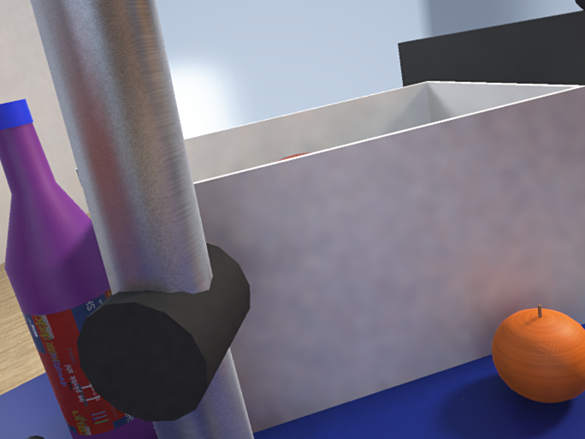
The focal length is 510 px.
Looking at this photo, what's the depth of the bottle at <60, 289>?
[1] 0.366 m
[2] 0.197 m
1
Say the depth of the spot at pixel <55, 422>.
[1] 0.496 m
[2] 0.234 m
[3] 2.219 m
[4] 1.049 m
1
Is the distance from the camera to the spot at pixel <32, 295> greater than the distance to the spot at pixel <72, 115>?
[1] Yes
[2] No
1
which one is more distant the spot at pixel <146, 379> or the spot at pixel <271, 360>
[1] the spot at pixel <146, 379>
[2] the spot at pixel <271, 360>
2
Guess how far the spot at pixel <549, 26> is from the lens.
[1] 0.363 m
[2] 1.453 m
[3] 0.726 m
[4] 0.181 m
3
